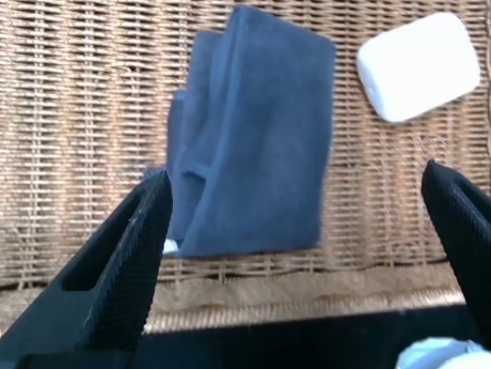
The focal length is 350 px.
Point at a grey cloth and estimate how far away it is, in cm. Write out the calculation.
Position in the image: (250, 158)
Endpoints: (182, 127), (329, 144)
Apparent span = √((329 − 182)² + (144 − 127)²) = 148 px
Physical span ≈ 8.8 cm
Distance from the camera = focal length × physical span / apparent span = 350 × 8.8 / 148 = 20.8 cm
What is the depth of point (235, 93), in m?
0.19
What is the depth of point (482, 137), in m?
0.27
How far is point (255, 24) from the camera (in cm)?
19.2
